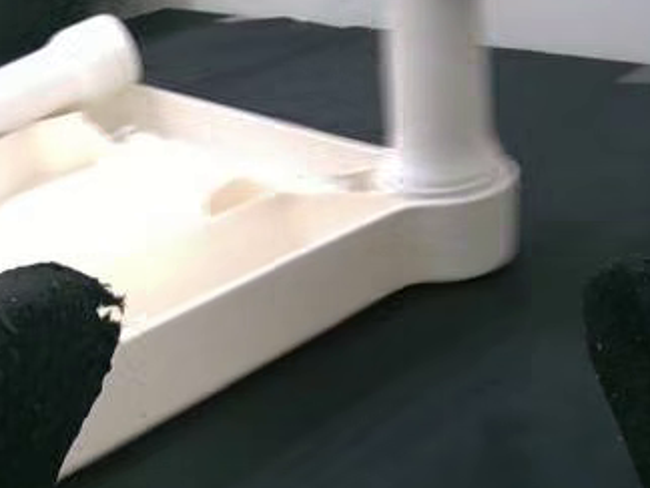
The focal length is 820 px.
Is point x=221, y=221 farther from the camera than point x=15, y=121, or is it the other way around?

point x=15, y=121

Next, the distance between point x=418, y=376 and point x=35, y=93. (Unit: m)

approximately 0.294 m

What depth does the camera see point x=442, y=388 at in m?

approximately 0.258 m

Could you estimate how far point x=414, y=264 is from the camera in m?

approximately 0.309 m

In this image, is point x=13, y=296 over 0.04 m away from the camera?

yes

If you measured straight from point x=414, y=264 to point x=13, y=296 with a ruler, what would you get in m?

approximately 0.239 m

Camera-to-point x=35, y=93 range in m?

approximately 0.447 m

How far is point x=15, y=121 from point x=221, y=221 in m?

approximately 0.198 m

